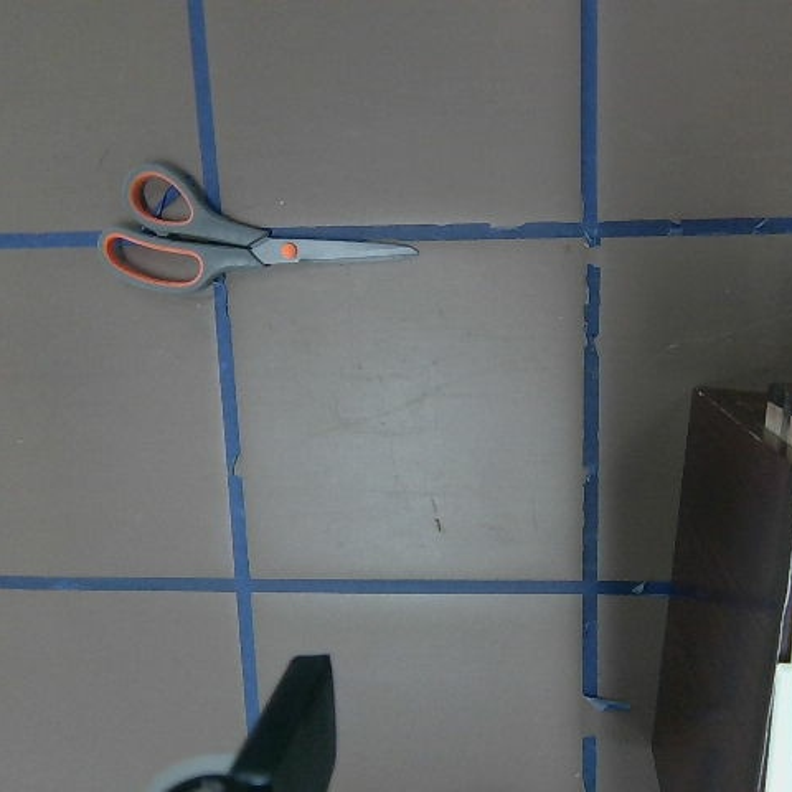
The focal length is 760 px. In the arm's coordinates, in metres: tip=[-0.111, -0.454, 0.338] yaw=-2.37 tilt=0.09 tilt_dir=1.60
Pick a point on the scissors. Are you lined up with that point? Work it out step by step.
Scissors: at (185, 246)
Spot straight below the gripper: (552, 397)
Offset right in the picture: about -0.233 m
Offset up in the picture: about 0.099 m
Picture right, in the arm's axes = (cos(yaw), sin(yaw)) = (cos(-2.37), sin(-2.37)) = (-0.717, -0.697)
Picture up, in the arm's axes = (-sin(yaw), cos(yaw)) = (0.697, -0.717)
Move = offset right * picture right + offset up * picture up = -0.233 * (-0.717, -0.697) + 0.099 * (0.697, -0.717) = (0.236, 0.091) m
Target = tip + move = (-0.111, -0.454) + (0.236, 0.091) = (0.125, -0.363) m
Distance to move = sqrt(0.236^2 + 0.091^2) = 0.253 m
Lined up (within 0.02 m)? 0.253 >= 0.02, so no
